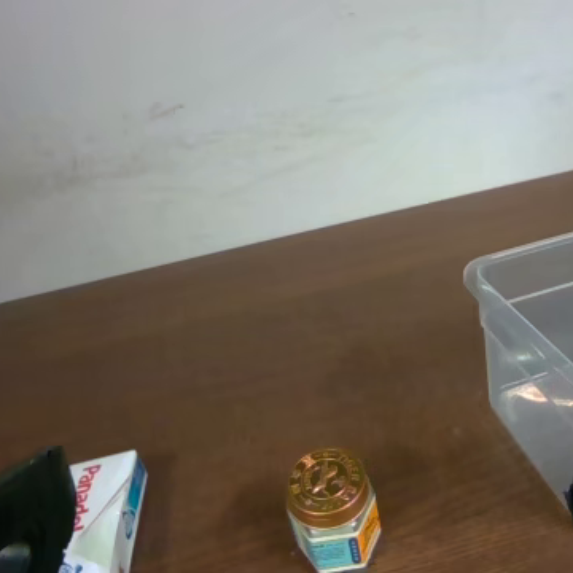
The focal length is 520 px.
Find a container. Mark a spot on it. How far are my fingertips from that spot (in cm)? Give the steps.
Where the fingertips would meet: pixel (323, 470), depth ≈ 9.5 cm
Container: pixel (331, 495), depth ≈ 23.6 cm
Ahead = object depth - fingertip depth = 23.6 - 9.5 = 14.1 cm
Right of the fingertips ≈ 0.2 cm
Down from the fingertips ≈ 6.1 cm
Distance = √(ahead² + right² + down²) = √(14.1² + 0.2² + 6.1²) = 15.4 cm
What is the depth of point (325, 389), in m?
0.38
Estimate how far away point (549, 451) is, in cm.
26.8
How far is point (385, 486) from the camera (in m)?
0.30
